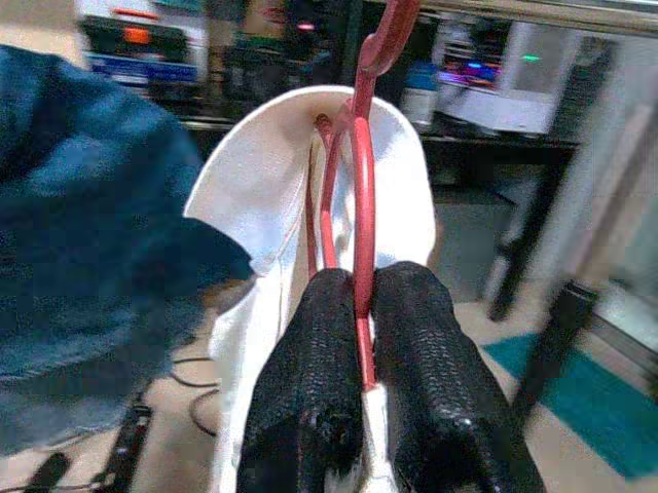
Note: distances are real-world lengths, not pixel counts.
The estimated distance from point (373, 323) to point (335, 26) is 94 cm.
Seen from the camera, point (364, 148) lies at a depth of 10 cm.
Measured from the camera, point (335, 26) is 89 cm away.
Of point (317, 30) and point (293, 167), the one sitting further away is point (317, 30).
